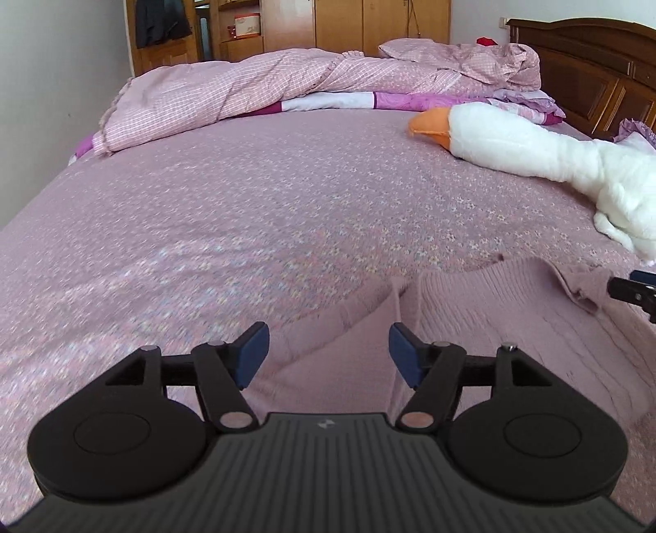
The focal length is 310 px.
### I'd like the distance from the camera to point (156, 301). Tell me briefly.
The distance between the lens and point (156, 301) is 0.271 meters.

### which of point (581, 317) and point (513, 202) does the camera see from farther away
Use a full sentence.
In terms of distance to the camera, between point (581, 317) and point (513, 202) the larger belongs to point (513, 202).

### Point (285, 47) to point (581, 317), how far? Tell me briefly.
Point (285, 47) and point (581, 317) sit about 2.638 meters from each other.

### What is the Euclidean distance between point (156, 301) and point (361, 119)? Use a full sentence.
The real-world distance between point (156, 301) and point (361, 119) is approximately 0.673 meters.

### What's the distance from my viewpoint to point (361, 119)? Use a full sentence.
In this image, the depth of point (361, 119) is roughly 0.743 meters.

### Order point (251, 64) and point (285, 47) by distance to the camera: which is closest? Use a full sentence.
Of point (251, 64) and point (285, 47), the one in front from the camera's view is point (251, 64).

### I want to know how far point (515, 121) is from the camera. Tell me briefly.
The camera is separated from point (515, 121) by 0.448 meters.

